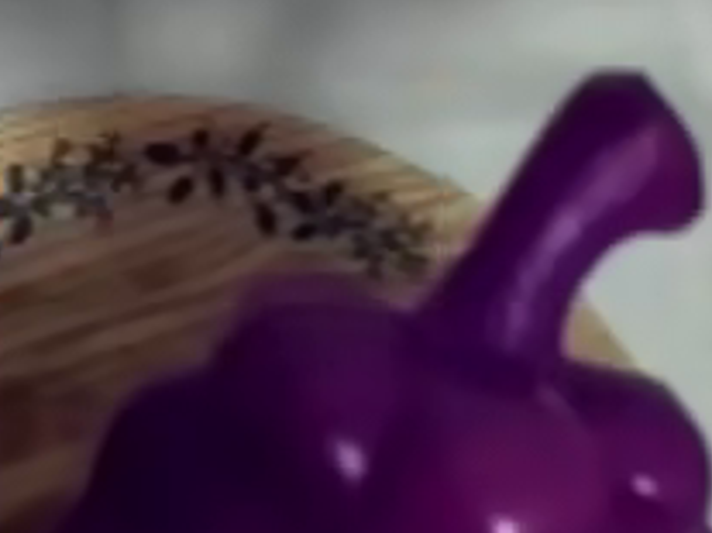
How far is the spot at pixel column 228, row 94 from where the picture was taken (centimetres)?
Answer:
33.8 cm.
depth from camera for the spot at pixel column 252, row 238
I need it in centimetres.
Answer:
33.3 cm.
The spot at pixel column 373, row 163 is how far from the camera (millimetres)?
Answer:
340 mm.
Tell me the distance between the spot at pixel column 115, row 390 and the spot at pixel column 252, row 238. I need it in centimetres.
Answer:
5.1 cm.
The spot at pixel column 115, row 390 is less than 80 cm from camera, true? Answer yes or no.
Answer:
Yes.
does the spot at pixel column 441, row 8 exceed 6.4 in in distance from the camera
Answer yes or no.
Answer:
Yes.
